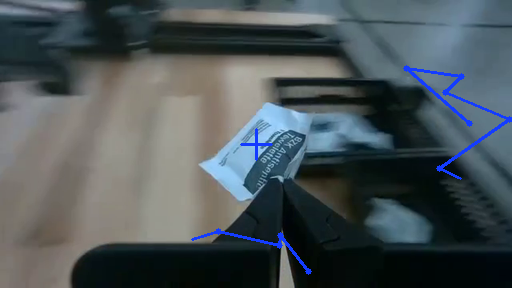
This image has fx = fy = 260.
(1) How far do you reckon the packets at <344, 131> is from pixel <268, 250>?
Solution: About 10.1 inches apart.
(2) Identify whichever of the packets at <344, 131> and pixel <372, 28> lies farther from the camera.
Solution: Pixel <372, 28> sits farther back.
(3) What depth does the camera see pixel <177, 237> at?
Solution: Around 8.3 inches.
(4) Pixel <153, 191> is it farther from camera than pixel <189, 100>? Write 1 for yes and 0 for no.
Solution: 0
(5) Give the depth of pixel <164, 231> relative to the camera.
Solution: Around 8.4 inches.
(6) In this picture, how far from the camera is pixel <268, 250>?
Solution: 1.4 inches from the camera.
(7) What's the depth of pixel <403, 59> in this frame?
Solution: About 90.4 inches from the camera.
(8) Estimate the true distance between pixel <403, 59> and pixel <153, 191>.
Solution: About 103.1 inches, straight-line.
